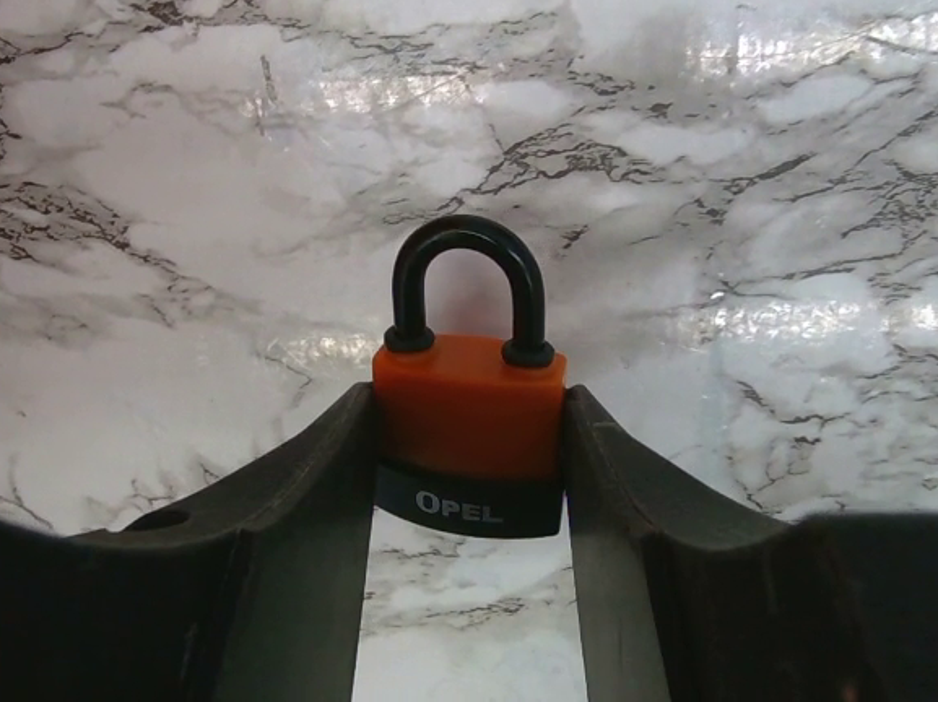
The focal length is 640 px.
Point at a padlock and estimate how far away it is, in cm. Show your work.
Location: (469, 402)
Endpoints: (372, 373), (562, 378)
Apparent size = √((562 − 372)² + (378 − 373)²) = 190 px
Physical size ≈ 4.0 cm
Depth = focal length × physical size ÷ apparent size = 640 × 4.0 ÷ 190 = 13.5 cm
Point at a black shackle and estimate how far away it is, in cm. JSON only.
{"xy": [454, 231], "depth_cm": 12.6}
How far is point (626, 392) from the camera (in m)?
0.173
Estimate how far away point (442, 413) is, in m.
0.134
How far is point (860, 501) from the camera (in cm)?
17.7
